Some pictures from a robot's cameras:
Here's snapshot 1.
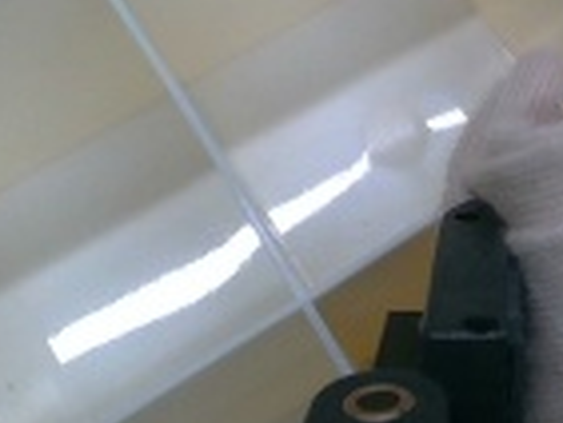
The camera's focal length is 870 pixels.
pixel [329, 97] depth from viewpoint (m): 0.170
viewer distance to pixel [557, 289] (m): 0.084
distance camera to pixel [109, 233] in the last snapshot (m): 0.171
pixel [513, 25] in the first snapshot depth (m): 0.156
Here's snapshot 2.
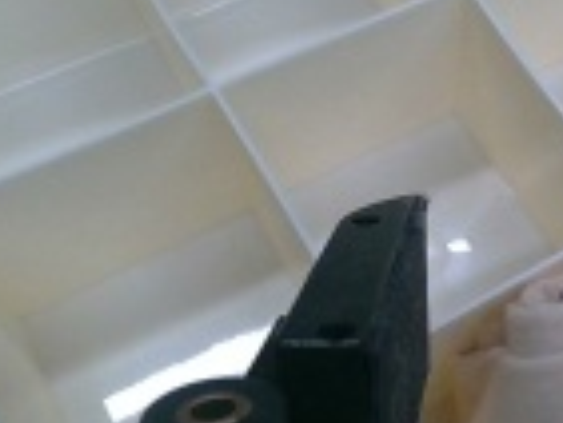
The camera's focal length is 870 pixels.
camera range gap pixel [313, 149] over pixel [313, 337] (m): 0.138
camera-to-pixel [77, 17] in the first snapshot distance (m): 0.149
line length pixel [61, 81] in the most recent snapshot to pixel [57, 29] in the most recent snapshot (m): 0.014
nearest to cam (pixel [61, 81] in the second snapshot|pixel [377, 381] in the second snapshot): pixel [377, 381] in the second snapshot
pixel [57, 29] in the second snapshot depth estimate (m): 0.244
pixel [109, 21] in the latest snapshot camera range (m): 0.246
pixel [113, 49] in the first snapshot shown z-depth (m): 0.159
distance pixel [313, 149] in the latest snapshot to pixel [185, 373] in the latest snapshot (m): 0.059
